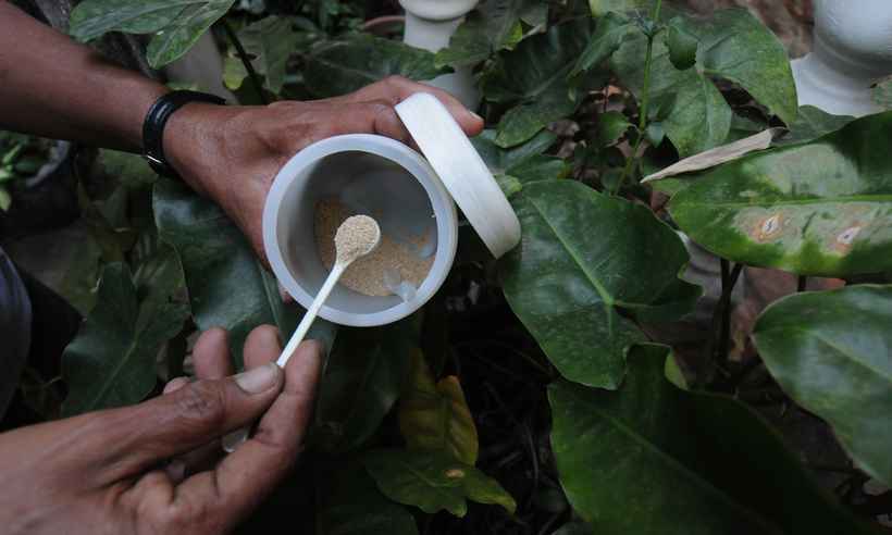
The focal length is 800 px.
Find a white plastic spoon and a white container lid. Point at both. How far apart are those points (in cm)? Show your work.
White plastic spoon: at (346, 254), depth ~ 32.8 cm
White container lid: at (461, 171), depth ~ 29.2 cm
Gap in the image plane ~ 5.6 cm
Depth gap = 32.8 - 29.2 = 3.6 cm
Distance = sqrt(gap in the image plane**2 + depth gap**2) = sqrt(5.6**2 + 3.6**2) = 6.7 cm
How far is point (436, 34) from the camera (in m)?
0.474
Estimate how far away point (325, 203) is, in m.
0.373
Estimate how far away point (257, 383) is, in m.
0.289
